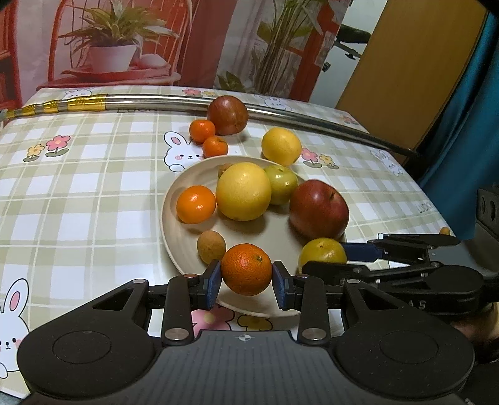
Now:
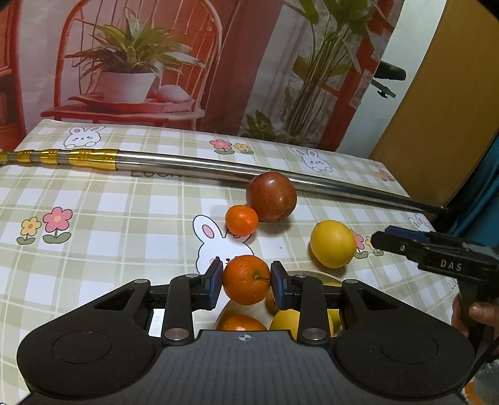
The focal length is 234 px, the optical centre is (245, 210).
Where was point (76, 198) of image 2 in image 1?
[74, 128]
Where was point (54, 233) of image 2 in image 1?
[54, 150]
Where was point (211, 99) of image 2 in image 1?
[185, 64]
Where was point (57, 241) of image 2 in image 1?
[57, 155]
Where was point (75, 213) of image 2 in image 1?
[73, 137]
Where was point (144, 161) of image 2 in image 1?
[128, 100]
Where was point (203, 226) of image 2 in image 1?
[172, 137]
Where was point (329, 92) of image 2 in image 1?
[293, 52]
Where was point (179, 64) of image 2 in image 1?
[157, 36]
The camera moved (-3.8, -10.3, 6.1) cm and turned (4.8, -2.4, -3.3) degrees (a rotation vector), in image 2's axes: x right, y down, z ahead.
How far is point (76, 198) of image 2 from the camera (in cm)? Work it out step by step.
Same point in image 1: (74, 128)
Lens distortion: too large to triangulate
Depth ≈ 23.4 cm
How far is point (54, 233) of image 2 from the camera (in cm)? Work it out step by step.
Same point in image 1: (54, 150)
Lens distortion: too large to triangulate
Depth ≈ 19.3 cm
